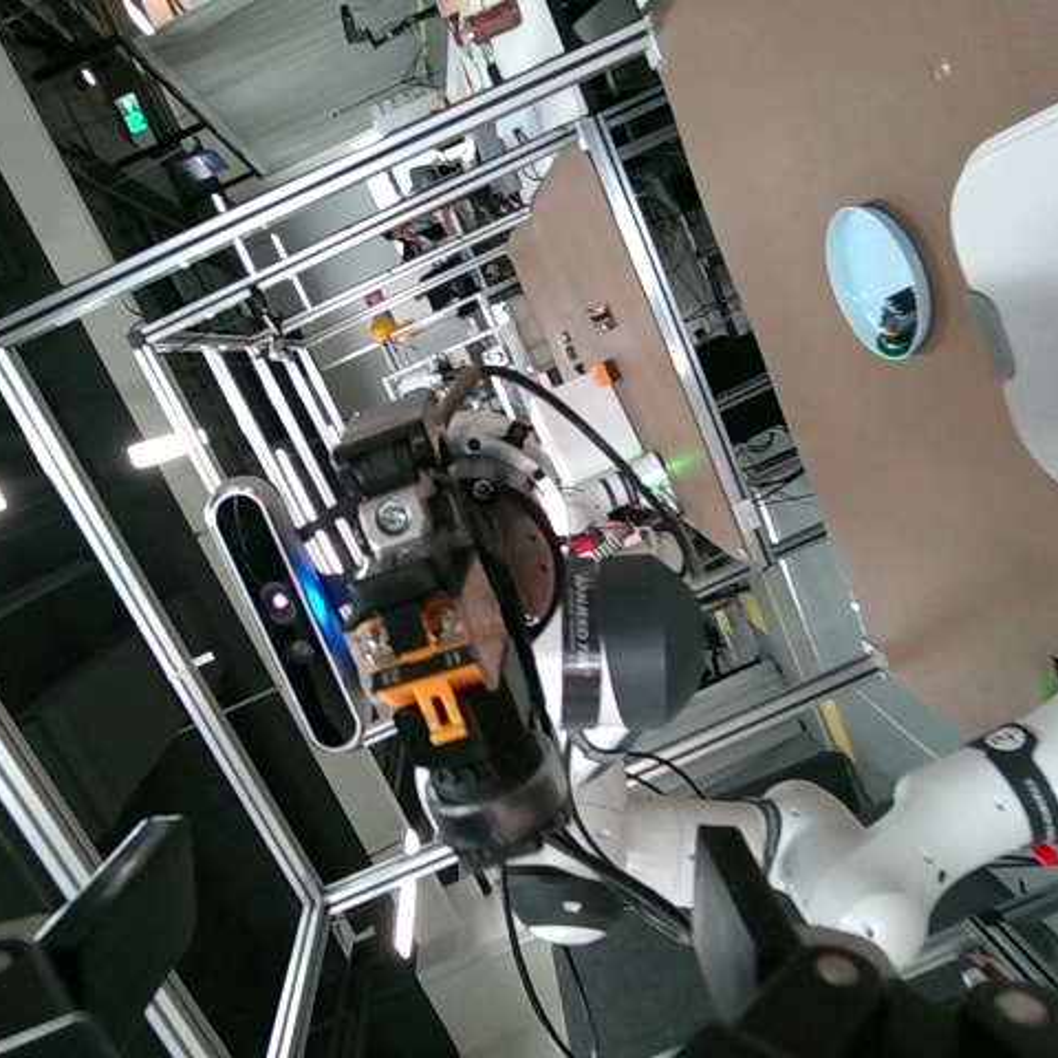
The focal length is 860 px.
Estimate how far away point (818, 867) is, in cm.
84.6
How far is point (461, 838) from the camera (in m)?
0.260
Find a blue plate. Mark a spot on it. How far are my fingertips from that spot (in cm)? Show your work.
Where the fingertips would meet: pixel (449, 843), depth: about 16.4 cm
Blue plate: pixel (880, 285), depth: about 95.7 cm
Forward = object depth - fingertip depth = 95.7 - 16.4 = 79.3 cm
Right of the fingertips: about 43.4 cm
Down from the fingertips: about -33.9 cm
Distance = sqrt(forward^2 + right^2 + down^2) = sqrt(79.3^2 + 43.4^2 + (-33.9)^2) = 96.5 cm
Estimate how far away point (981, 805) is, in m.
0.867
